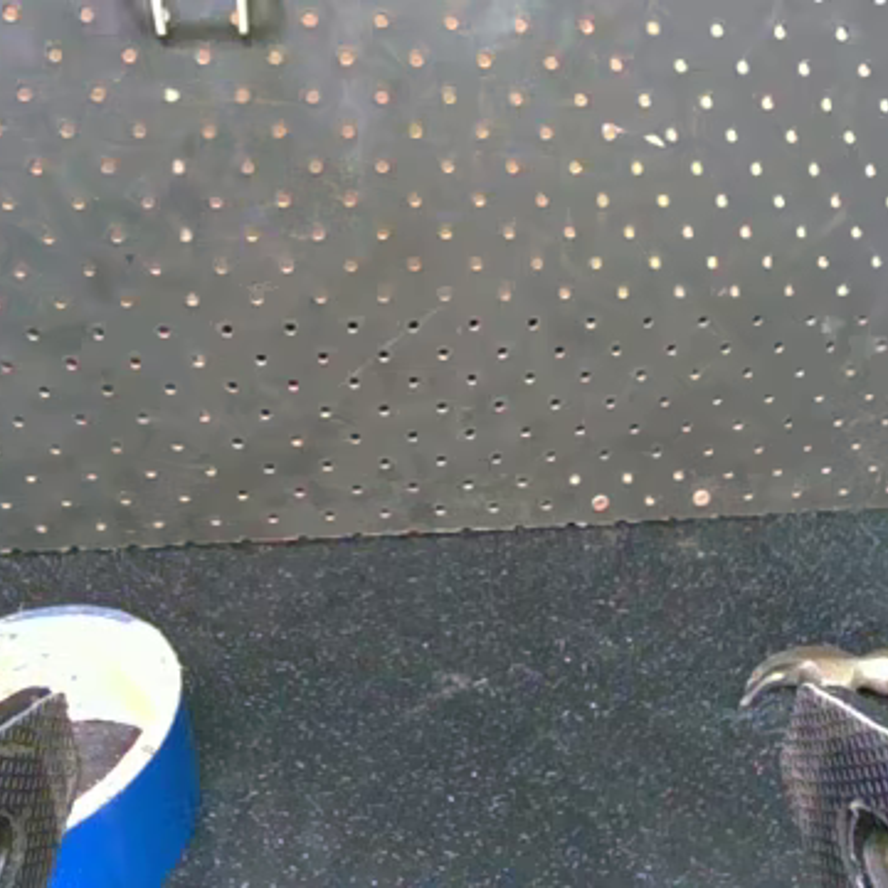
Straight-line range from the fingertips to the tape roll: 21.0 centimetres.
